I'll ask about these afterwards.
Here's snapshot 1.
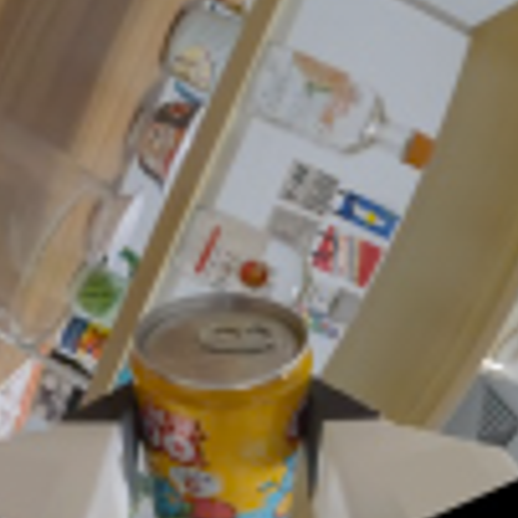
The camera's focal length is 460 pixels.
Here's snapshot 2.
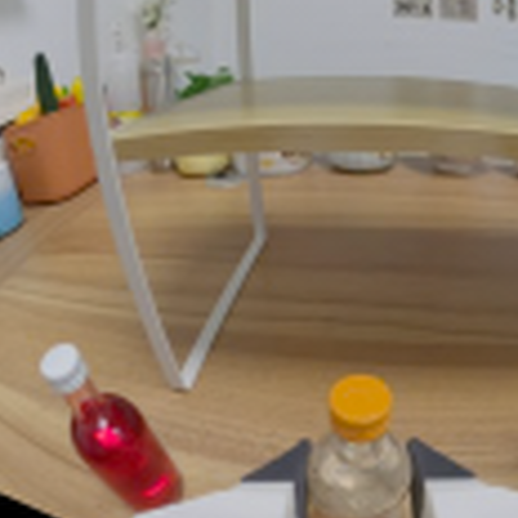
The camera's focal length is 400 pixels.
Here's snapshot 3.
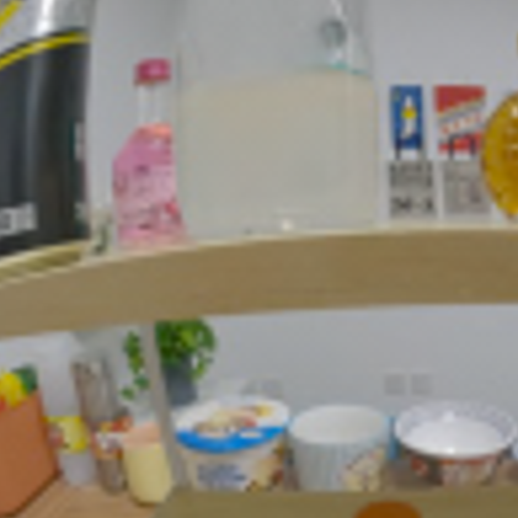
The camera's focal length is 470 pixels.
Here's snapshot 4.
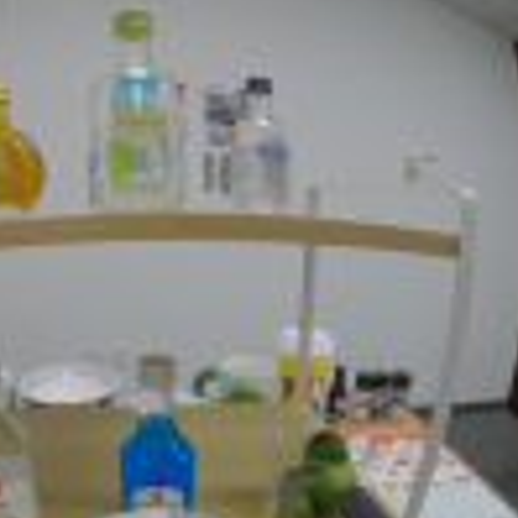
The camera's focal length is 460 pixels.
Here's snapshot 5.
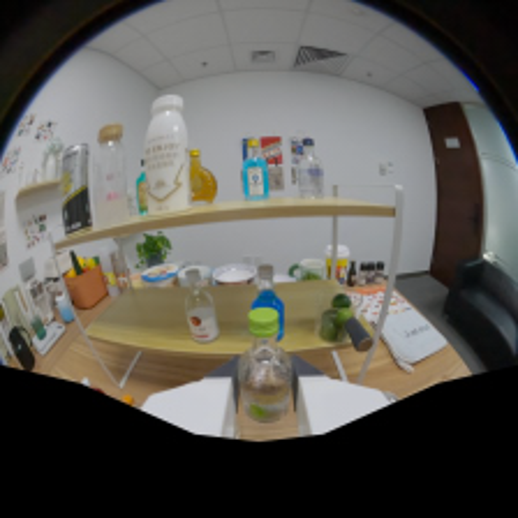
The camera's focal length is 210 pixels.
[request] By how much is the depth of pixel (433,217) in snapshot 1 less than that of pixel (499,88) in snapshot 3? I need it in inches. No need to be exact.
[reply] 53 inches
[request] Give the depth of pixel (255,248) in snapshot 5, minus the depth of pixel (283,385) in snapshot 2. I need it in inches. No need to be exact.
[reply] 73 inches
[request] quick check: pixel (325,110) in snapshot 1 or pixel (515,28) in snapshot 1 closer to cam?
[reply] pixel (325,110) in snapshot 1
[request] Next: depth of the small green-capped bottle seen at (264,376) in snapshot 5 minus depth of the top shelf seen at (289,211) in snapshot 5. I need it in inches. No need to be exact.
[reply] -3 inches
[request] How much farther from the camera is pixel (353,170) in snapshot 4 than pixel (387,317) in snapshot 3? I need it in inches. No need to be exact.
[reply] 14 inches
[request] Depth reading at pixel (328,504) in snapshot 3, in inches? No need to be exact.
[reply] 10 inches
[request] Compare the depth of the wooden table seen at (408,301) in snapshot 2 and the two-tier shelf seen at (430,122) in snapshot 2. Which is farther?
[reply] the wooden table
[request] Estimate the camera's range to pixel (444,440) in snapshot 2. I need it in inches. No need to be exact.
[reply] 7 inches
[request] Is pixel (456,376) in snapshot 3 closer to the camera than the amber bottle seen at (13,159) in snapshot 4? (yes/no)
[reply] no
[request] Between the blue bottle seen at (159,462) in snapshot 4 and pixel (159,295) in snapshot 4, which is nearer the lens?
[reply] the blue bottle seen at (159,462) in snapshot 4
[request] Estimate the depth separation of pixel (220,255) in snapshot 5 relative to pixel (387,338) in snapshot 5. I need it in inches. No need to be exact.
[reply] 68 inches
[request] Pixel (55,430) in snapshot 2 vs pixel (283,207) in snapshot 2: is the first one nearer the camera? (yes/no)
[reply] yes
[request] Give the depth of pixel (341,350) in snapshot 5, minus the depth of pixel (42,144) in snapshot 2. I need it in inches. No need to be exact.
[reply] -5 inches
